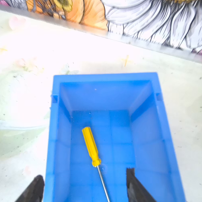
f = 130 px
Prompt: Would a 2.3 inches advance of the TCP along its approach vector fall short of the bin seen at column 104, row 76? Yes or no?
Response: yes

Prompt: After a 8 inches push forward along its pointing axis, is the end effector still shy of the screwdriver seen at column 90, row 146? Yes or no?
Response: no

Prompt: Whether the screwdriver seen at column 90, row 146 is to the gripper's right. Yes or no?
Response: yes

